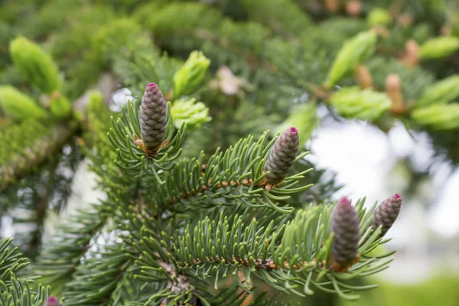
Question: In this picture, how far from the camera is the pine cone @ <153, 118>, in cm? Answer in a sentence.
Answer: The pine cone @ <153, 118> has a depth from the camera of 27.4 centimetres.

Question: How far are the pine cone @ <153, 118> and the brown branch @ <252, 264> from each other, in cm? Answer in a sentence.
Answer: From the pine cone @ <153, 118> to the brown branch @ <252, 264> it is 8.6 centimetres.

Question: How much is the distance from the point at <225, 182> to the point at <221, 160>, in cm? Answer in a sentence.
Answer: The Euclidean distance from the point at <225, 182> to the point at <221, 160> measures 1.2 centimetres.

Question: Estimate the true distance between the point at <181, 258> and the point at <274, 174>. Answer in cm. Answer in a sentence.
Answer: From the point at <181, 258> to the point at <274, 174> it is 6.7 centimetres.

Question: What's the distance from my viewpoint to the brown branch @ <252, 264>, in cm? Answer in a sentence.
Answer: The brown branch @ <252, 264> has a depth from the camera of 27.3 centimetres.

